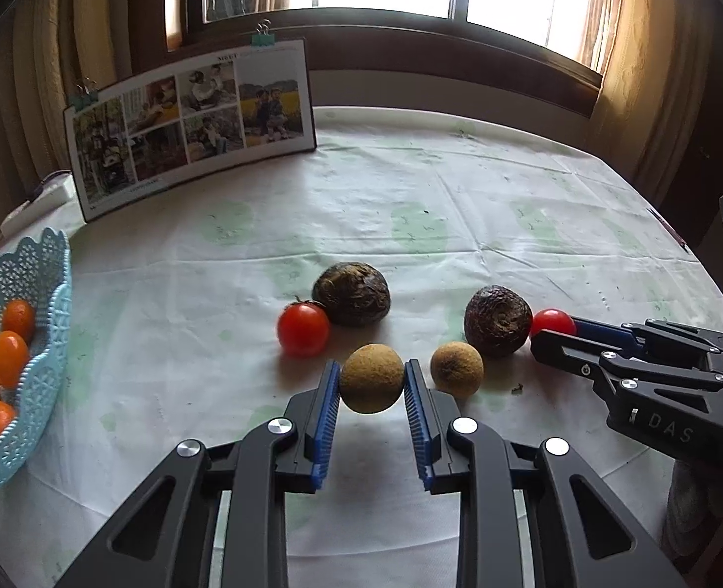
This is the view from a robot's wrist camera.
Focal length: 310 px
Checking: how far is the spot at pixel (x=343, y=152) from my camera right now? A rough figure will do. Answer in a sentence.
The z-distance from the camera to the spot at pixel (x=343, y=152) is 13 in.

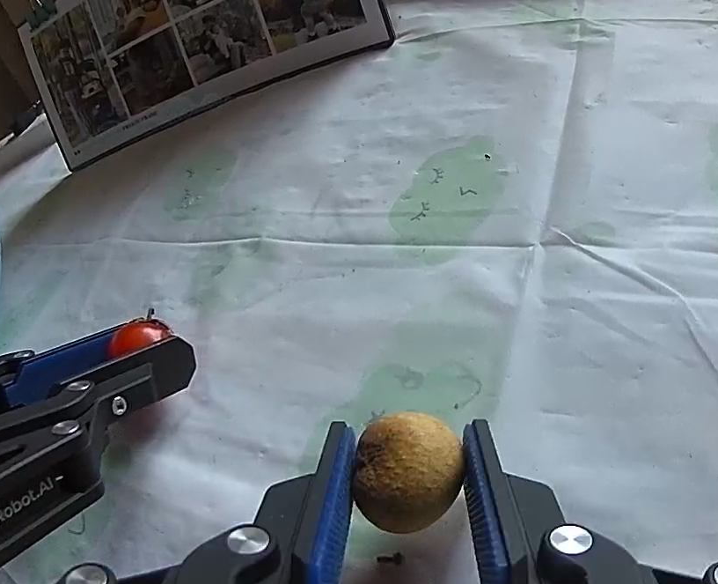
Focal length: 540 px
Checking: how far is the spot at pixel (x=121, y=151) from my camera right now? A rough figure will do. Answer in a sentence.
The z-distance from the camera to the spot at pixel (x=121, y=151) is 16 in.

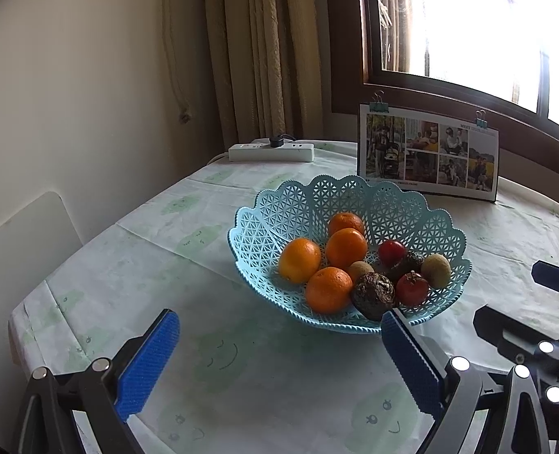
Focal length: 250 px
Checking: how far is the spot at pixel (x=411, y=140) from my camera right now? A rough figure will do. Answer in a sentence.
The z-distance from the camera to the spot at pixel (x=411, y=140) is 14 in.

